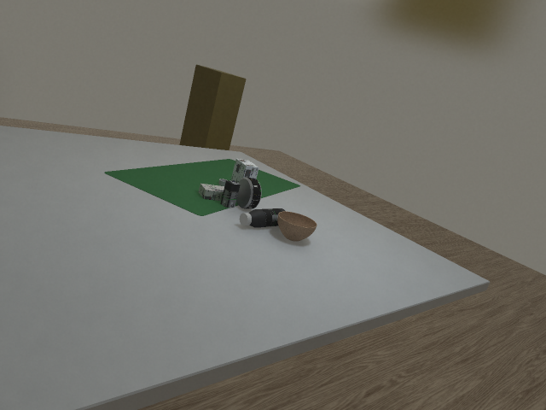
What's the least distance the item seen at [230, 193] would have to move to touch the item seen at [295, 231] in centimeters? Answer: Roughly 14.8 centimeters.
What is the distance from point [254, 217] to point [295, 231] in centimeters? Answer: Roughly 10.5 centimeters.
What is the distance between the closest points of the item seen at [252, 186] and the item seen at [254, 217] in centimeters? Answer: Roughly 5.2 centimeters.
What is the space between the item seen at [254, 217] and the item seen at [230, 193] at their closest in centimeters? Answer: Roughly 9.7 centimeters.
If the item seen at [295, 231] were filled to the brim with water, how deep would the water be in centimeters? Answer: Roughly 4.7 centimeters.
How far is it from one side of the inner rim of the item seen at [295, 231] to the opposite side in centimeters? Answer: Roughly 9.5 centimeters.
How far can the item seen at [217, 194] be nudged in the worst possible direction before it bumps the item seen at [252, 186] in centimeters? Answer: Roughly 1.4 centimeters.
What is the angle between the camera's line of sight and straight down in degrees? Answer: Roughly 74 degrees.
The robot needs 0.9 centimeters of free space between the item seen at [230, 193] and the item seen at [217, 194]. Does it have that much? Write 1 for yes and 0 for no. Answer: 1
